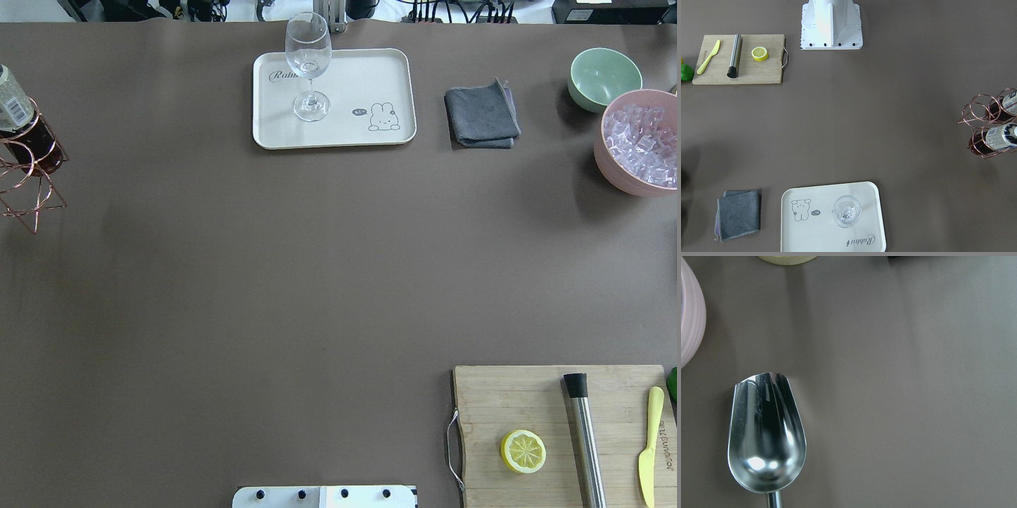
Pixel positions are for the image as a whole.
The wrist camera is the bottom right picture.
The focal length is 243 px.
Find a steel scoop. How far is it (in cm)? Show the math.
Position in the image: (768, 428)
Edges: (766, 373), (766, 495)
Size in pixels = 495 − 373 = 122 px
Real size ≈ 15.1 cm
Depth = focal length × real size / size in pixels = 243 × 15.1 / 122 = 30.1 cm
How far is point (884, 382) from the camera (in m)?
0.328
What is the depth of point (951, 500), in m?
0.329
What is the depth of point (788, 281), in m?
0.329
